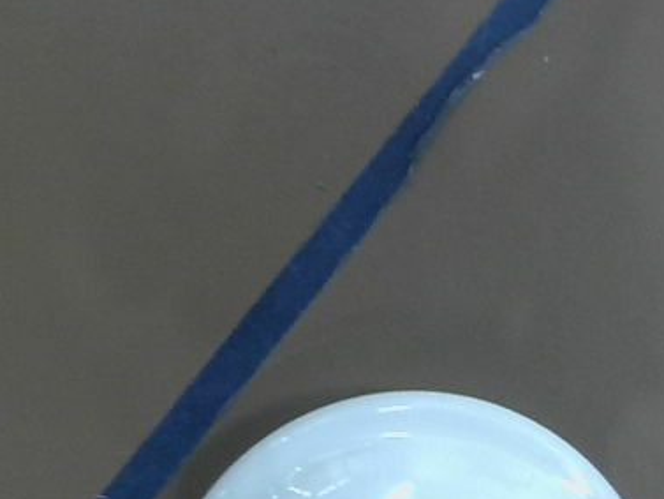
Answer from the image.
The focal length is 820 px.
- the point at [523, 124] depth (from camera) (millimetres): 179
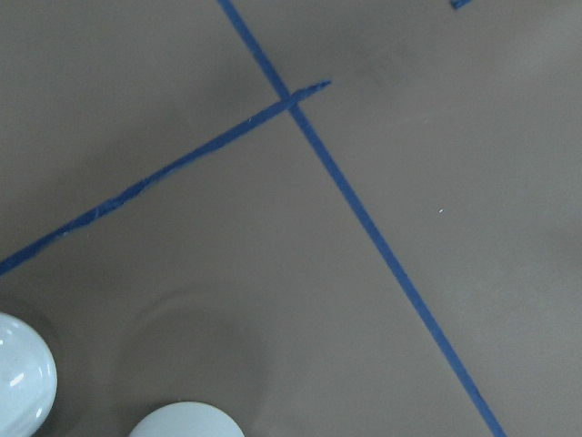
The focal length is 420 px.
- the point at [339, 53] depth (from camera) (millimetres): 360
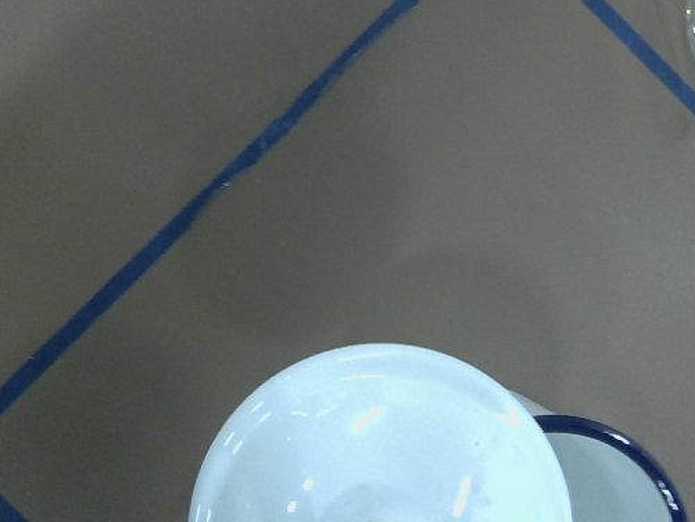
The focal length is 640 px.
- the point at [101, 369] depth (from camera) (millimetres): 319
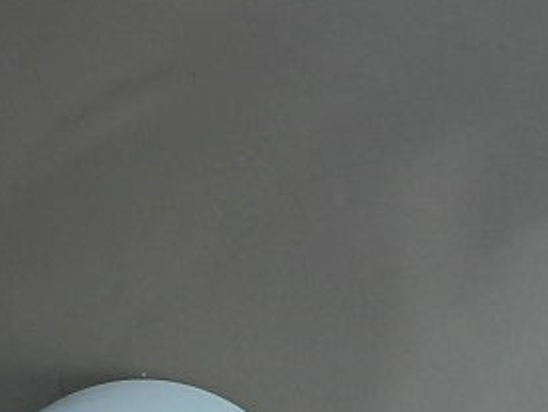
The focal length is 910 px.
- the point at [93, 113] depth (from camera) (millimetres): 262
